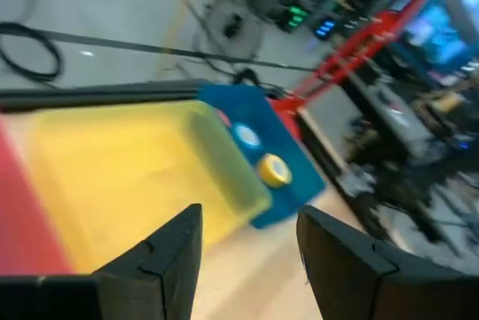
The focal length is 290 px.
Suppose the image is mirrored so that its left and right trade places. Is the yellow bin at (131,161) then on the left or right side?
a. right b. left
a
If this photo were mirrored left to right, would the part of the yellow bin at (131,161) end up on the left half?
a. no b. yes
a
